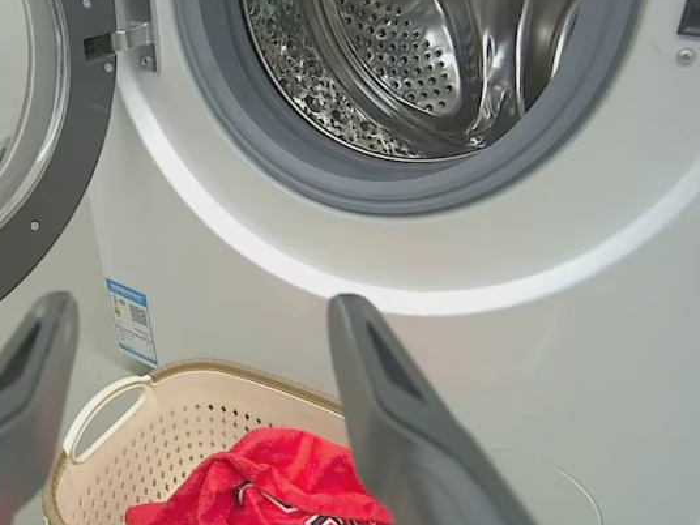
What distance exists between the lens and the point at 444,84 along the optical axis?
0.812 m

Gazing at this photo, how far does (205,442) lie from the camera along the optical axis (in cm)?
58.4

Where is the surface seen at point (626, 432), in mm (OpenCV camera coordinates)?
(178, 114, 479)

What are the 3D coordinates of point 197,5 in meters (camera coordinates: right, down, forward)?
(-0.117, -0.200, 0.493)

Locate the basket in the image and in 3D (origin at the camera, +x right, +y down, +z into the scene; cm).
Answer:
(127, 439), at (-18.8, 15.0, 51.6)

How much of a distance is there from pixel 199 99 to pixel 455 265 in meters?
0.242

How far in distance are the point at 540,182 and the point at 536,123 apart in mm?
39

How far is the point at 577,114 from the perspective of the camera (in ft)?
1.363

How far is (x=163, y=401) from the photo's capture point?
21.65 inches

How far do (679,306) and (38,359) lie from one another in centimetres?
41.3

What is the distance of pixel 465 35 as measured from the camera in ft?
2.555

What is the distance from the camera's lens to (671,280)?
1.381 ft

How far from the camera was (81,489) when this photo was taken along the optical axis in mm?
464

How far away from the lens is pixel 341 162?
1.728 feet

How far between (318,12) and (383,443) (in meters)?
0.835

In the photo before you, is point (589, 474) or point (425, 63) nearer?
point (589, 474)

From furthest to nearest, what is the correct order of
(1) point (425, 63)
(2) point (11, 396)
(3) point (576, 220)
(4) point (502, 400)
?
(1) point (425, 63), (4) point (502, 400), (3) point (576, 220), (2) point (11, 396)

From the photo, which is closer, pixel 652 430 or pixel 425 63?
pixel 652 430
